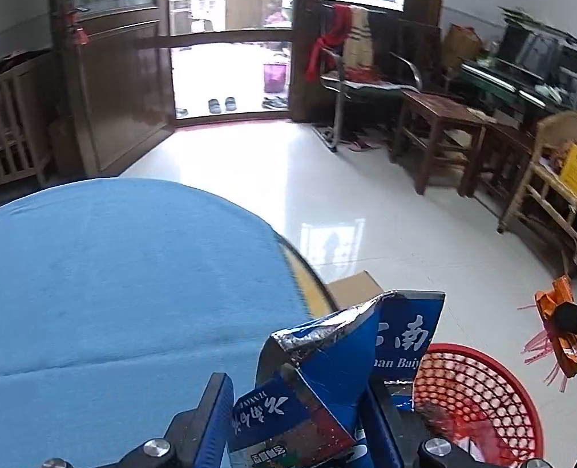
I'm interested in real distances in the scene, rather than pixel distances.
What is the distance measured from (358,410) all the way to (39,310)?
42.6 cm

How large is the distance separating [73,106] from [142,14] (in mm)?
768

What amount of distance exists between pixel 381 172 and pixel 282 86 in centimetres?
157.8

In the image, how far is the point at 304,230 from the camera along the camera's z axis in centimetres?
155.6

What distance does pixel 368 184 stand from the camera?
1.929 meters

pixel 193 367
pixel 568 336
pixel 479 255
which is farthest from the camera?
pixel 479 255

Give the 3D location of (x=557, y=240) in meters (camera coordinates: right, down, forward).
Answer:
(1.382, -0.033, 1.425)

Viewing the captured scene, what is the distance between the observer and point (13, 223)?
1.695ft

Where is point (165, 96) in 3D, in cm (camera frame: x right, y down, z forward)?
(-88.2, -103.0, 231.8)

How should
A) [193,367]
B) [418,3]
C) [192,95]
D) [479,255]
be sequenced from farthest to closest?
[192,95] → [418,3] → [479,255] → [193,367]

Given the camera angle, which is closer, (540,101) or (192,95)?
(540,101)

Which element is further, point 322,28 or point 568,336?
point 322,28

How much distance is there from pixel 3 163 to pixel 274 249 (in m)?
2.091

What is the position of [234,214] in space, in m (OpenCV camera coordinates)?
(-0.080, -0.030, 0.525)

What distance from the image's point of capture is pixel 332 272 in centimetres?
134.1

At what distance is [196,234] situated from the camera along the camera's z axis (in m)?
0.484

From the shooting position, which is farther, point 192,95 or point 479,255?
point 192,95

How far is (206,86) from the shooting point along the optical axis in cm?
283.7

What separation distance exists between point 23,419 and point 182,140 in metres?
2.369

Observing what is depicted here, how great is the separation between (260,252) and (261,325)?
0.122m

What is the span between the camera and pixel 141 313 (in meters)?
0.366

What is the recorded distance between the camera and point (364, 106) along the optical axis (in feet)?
7.826

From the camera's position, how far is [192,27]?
2.268 metres
